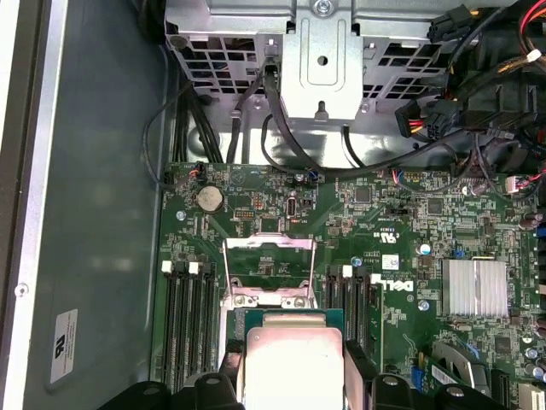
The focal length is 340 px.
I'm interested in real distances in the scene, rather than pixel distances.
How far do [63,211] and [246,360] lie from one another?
0.100 metres

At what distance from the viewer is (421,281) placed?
0.869 feet

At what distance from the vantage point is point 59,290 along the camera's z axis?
15.0cm

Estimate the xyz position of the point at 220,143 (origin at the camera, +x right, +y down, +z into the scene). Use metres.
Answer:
(-0.046, -0.058, 0.297)

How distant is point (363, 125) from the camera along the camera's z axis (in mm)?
293

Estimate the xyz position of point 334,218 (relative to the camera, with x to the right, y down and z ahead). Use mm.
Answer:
(49, 8, 271)

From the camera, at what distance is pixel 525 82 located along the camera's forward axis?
0.659 ft

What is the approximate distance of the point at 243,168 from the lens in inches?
10.92

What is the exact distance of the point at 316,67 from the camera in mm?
199

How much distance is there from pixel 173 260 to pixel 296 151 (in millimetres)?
132

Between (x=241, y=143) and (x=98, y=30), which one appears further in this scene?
(x=241, y=143)

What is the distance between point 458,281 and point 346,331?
93 millimetres

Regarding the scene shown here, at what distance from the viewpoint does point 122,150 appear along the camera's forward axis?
7.98 inches

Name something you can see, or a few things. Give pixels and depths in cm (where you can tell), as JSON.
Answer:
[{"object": "held cpu", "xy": [294, 363], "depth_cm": 13.8}, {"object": "cpu cover", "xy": [269, 243]}]

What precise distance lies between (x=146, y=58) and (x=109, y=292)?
15.8 cm

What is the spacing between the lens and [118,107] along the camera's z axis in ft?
0.630

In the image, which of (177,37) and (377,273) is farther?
(377,273)
